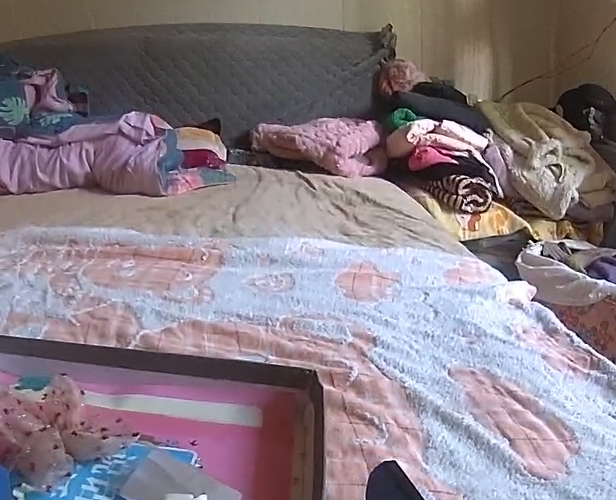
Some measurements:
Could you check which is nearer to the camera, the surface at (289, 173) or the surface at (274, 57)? The surface at (289, 173)
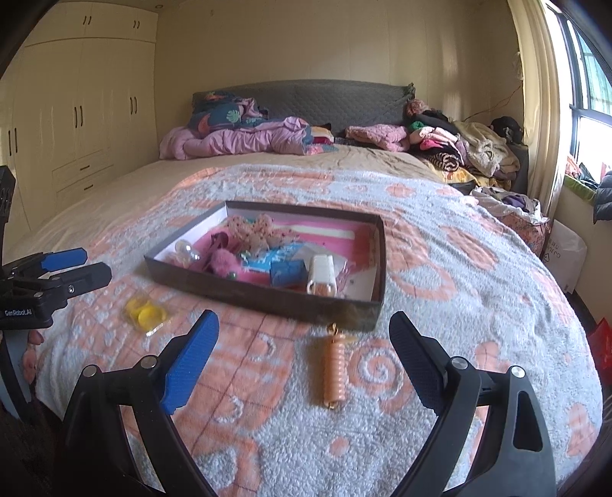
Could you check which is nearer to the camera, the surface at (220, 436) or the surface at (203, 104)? The surface at (220, 436)
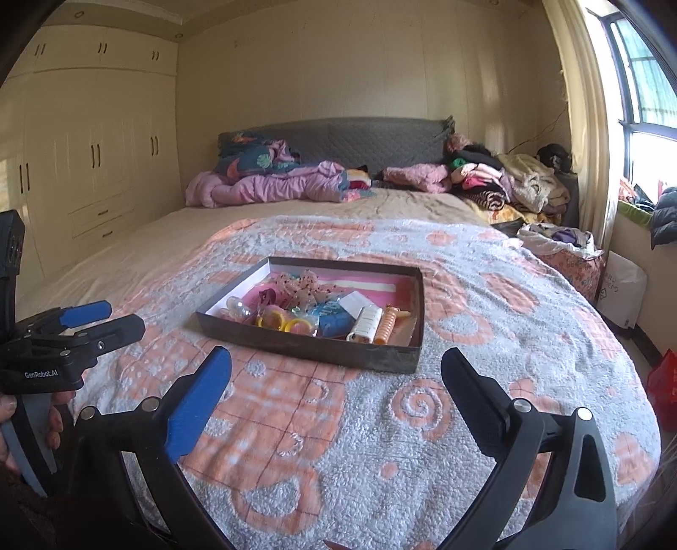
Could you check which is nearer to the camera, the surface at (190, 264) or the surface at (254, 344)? The surface at (254, 344)
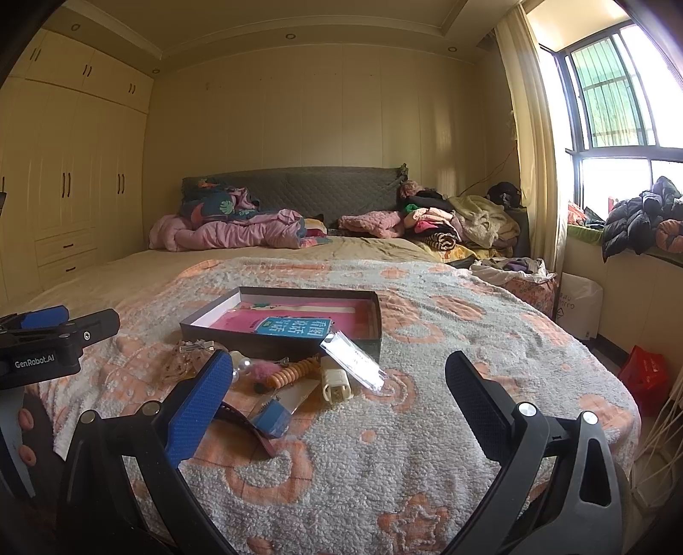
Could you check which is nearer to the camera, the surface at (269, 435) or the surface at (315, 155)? The surface at (269, 435)
